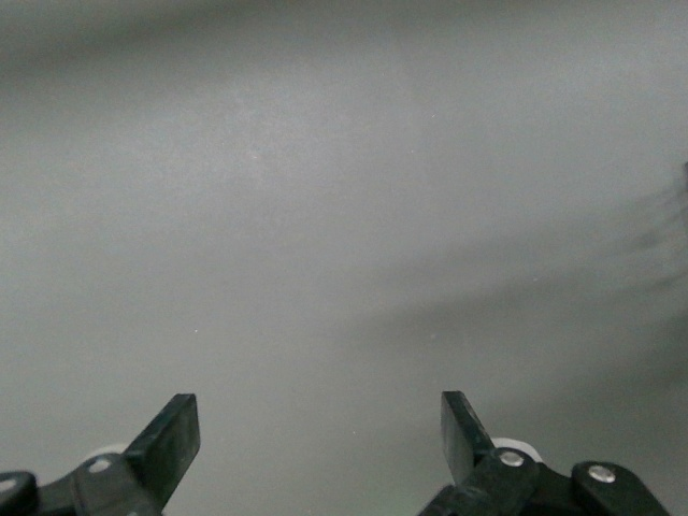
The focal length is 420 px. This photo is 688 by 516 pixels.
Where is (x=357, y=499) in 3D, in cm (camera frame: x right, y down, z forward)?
(1.5, 35.7, 62.4)

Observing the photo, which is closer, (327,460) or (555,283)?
(555,283)

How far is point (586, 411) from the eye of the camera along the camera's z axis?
1.946 ft

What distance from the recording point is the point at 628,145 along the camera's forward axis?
20.75 inches

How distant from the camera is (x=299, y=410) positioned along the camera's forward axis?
598 millimetres

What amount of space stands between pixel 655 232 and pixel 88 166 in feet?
2.456

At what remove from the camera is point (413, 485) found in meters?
0.618

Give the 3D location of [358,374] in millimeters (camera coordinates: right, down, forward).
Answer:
(16, 158, 587)

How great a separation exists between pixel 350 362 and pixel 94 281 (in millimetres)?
370

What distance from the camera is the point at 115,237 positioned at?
553 millimetres

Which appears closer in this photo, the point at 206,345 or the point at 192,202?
the point at 192,202

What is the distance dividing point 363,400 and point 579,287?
0.336 meters

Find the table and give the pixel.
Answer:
[320, 430]

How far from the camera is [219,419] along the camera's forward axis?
0.602 meters

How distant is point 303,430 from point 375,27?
0.548m

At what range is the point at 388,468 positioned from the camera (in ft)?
2.013

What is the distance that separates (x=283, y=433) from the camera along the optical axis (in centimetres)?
60.5

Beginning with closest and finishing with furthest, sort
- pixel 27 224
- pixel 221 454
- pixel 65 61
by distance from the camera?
pixel 65 61 < pixel 27 224 < pixel 221 454
